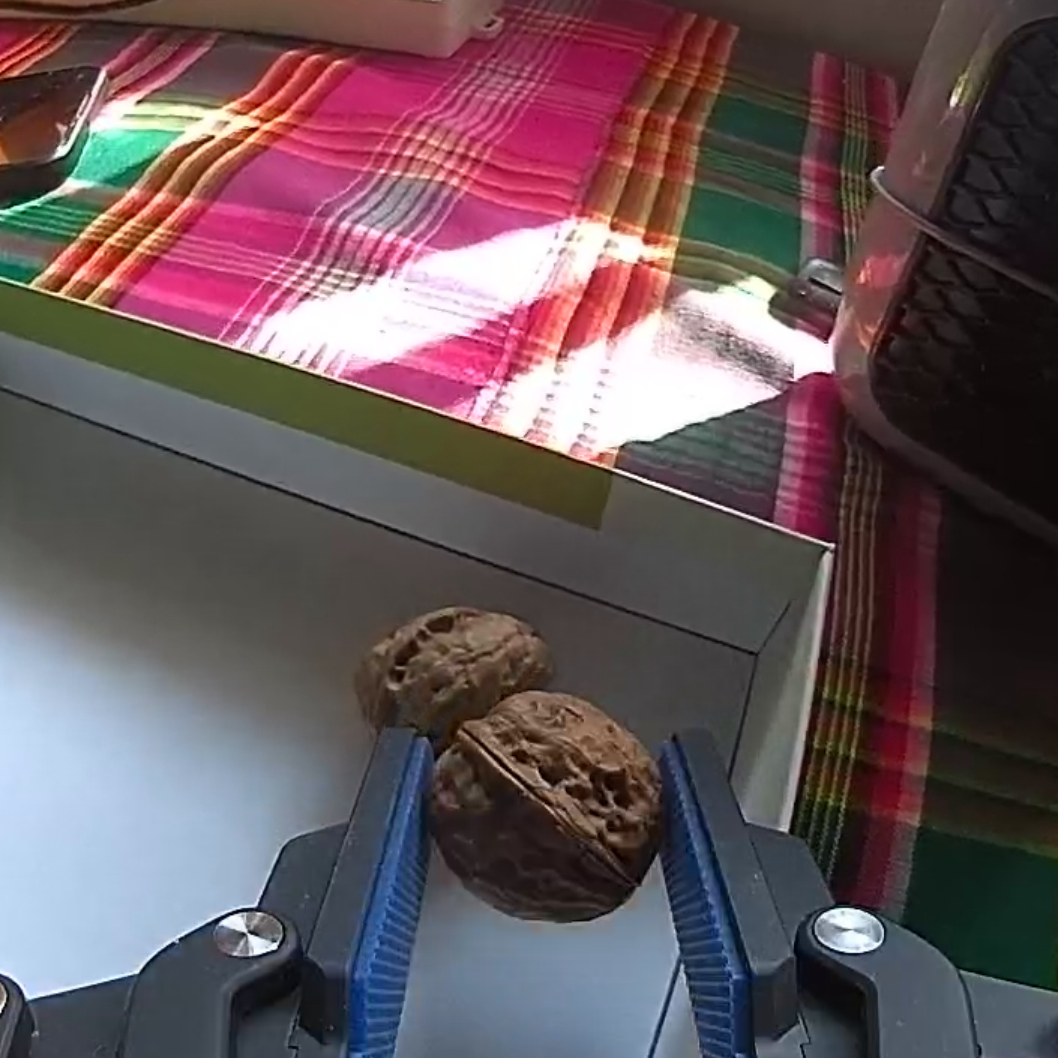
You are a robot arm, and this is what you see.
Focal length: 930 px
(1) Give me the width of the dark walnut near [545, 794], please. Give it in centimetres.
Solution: Around 2.8 cm.
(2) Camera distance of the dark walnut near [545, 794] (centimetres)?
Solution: Around 10.4 cm.
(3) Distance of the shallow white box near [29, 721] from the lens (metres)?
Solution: Around 0.142 m.
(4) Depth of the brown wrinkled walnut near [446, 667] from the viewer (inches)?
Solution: Around 5.2 in.
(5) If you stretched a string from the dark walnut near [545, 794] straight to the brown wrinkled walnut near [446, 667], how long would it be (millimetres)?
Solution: Around 32 mm.
